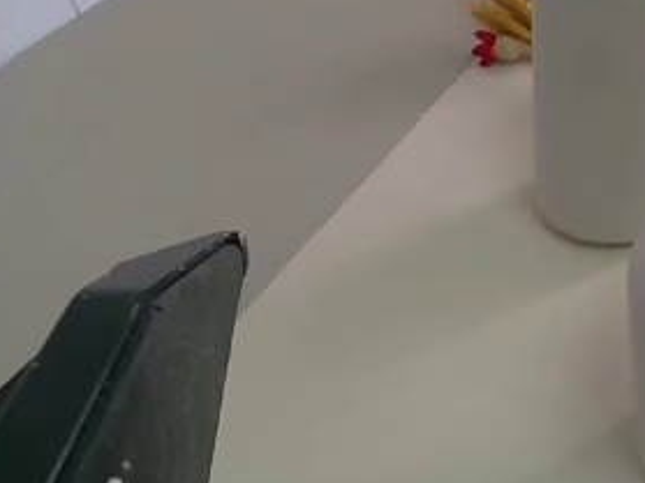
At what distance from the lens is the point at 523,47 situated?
1.831 ft

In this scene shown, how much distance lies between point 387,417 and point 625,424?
9.5cm

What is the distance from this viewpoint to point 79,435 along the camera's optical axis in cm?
6.6

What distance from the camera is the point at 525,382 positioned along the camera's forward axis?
36.8 centimetres

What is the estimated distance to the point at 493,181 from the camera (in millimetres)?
475

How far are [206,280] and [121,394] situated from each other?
0.078 ft

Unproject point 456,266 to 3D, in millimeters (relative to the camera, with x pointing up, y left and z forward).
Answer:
(-12, -65, 433)

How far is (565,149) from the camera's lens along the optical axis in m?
0.393

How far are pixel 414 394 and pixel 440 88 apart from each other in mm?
243

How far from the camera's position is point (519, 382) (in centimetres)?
36.9

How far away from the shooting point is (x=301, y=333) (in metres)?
0.425

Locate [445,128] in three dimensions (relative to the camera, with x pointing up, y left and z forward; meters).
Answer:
(0.066, -0.072, 0.525)

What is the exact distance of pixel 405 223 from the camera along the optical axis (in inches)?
18.45

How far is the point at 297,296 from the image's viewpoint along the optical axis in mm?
446

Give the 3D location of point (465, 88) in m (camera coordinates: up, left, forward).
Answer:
(0.094, -0.089, 0.552)
